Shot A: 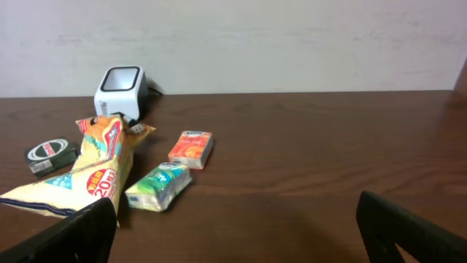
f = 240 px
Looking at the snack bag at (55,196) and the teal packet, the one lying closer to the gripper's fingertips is the teal packet.
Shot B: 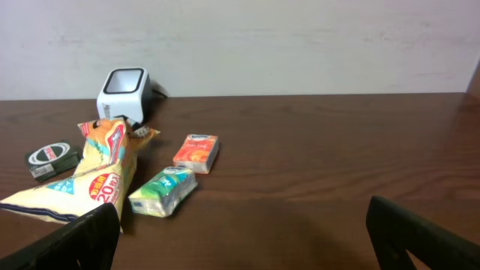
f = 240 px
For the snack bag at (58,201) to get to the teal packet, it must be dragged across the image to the right.
